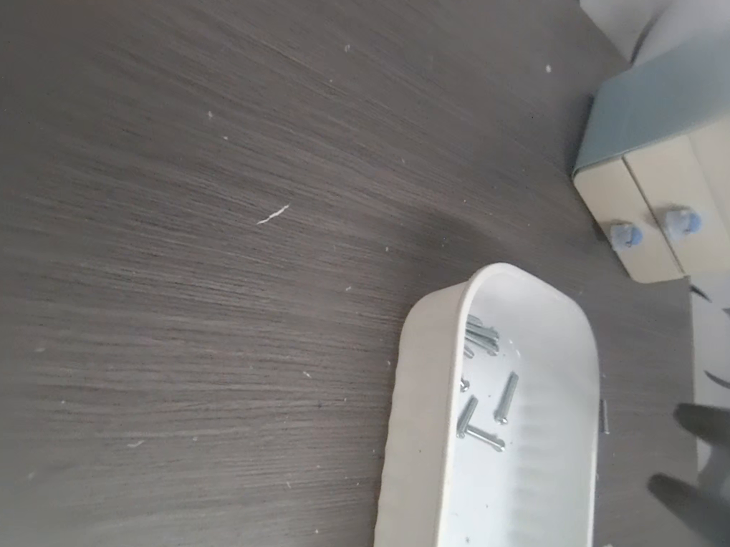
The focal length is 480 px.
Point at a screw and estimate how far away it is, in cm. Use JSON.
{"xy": [508, 391], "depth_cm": 38.0}
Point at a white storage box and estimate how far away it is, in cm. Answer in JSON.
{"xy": [484, 517], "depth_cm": 35.7}
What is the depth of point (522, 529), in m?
0.365
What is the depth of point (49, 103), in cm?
20.3
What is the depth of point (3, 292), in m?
0.189
